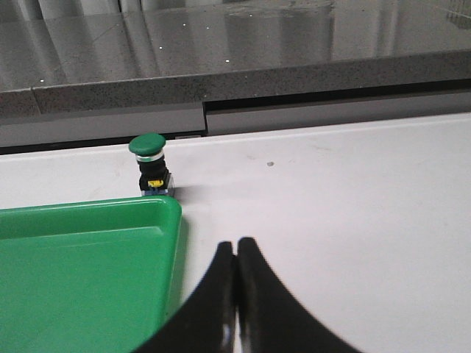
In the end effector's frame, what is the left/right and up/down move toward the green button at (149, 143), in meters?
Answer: left: 0.091 meters, down: 0.037 meters
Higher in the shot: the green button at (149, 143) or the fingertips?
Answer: the green button at (149, 143)
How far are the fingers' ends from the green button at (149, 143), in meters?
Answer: 0.278 meters
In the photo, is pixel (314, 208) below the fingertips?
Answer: no
